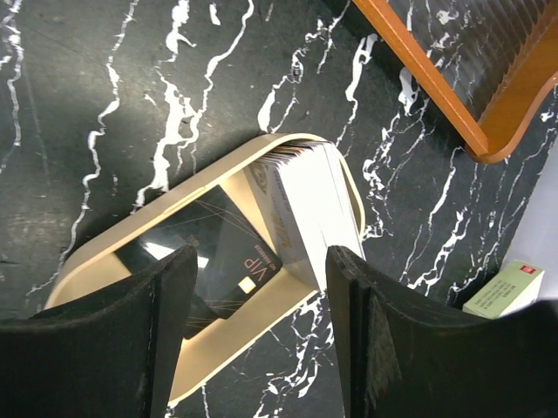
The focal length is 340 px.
Please determine how far apart the dark card at pixel (219, 244) and the small pale box at pixel (504, 288) are.
Answer:
~32 cm.
Ranking the point at (78, 205) and the small pale box at pixel (504, 288) by distance from the camera, which comes out farther?
Answer:
The small pale box at pixel (504, 288).
What's the distance from my viewpoint to the point at (284, 181)?
Answer:
~18 cm.
I'd like the distance from the camera to the tan oval tray at pixel (232, 347).
Answer:
~21 cm.
